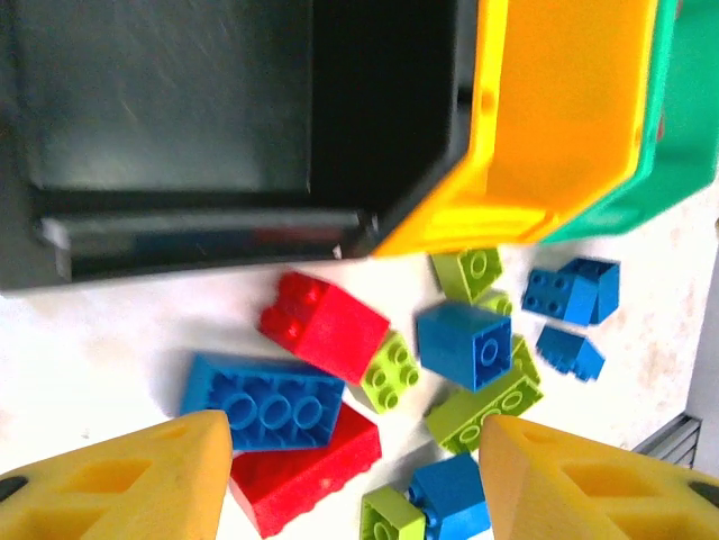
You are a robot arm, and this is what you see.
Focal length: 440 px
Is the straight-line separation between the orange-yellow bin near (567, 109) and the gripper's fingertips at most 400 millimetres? yes
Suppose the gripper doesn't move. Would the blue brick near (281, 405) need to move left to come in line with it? no
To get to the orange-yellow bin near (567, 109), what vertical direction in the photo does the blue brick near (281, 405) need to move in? up
